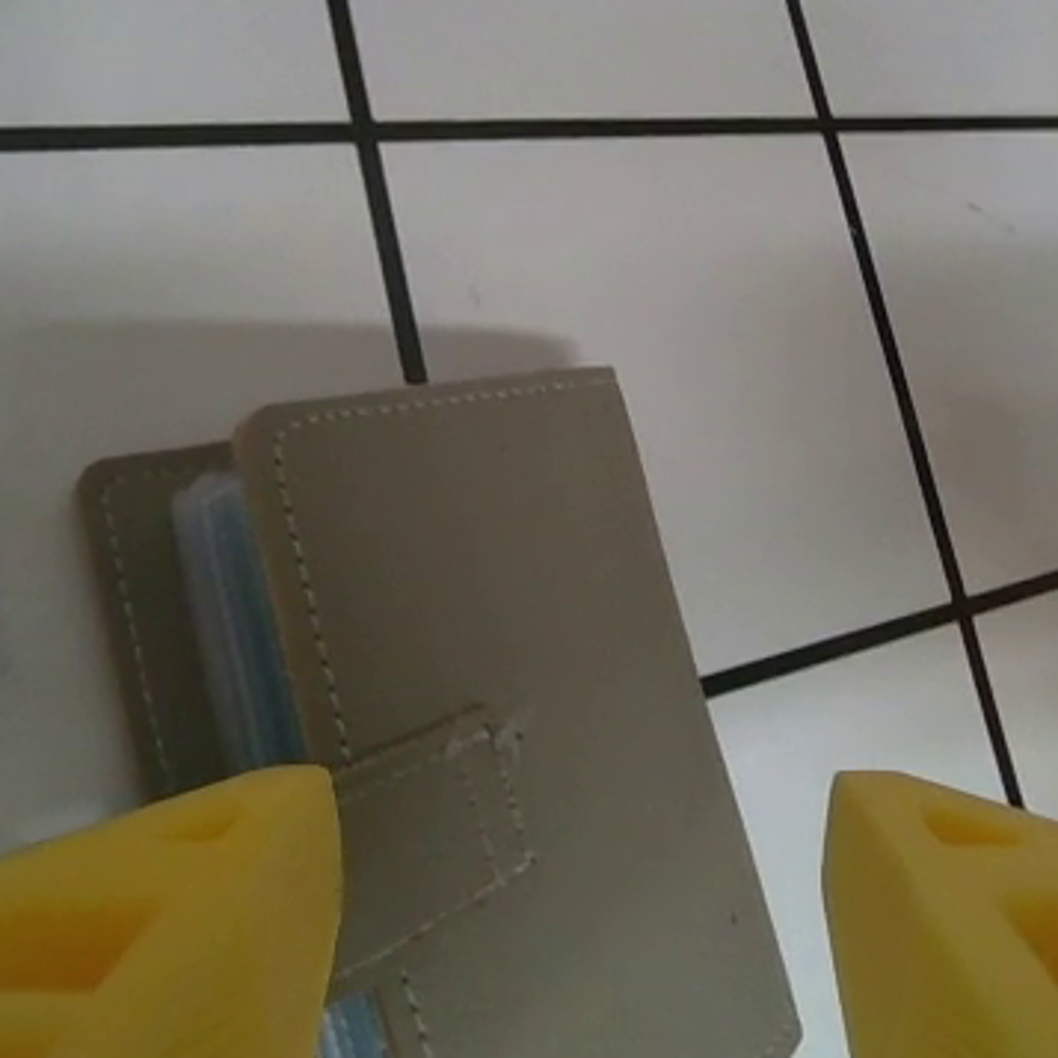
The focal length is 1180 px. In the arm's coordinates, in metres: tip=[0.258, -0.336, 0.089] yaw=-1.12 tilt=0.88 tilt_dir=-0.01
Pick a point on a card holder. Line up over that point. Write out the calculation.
Card holder: at (555, 926)
Where the gripper would land: (394, 806)
Error right in the image ~ 0.024 m
Error up in the image ~ -0.014 m
Image right, in the arm's axes = (cos(yaw), sin(yaw)) = (cos(-1.12), sin(-1.12)) = (0.436, -0.900)
Image up, in the arm's axes = (-sin(yaw), cos(yaw)) = (0.900, 0.436)
Move = error right * image right + error up * image up = 0.024 * (0.436, -0.900) + (-0.014) * (0.900, 0.436) = (-0.002, -0.028) m
Goal = tip + move = (0.258, -0.336) + (-0.002, -0.028) = (0.256, -0.364) m
Distance to move = sqrt((-0.002)**2 + (-0.028)**2) = 0.028 m
Lined up to begin with (within 0.02 m)? 0.028 >= 0.02, so no
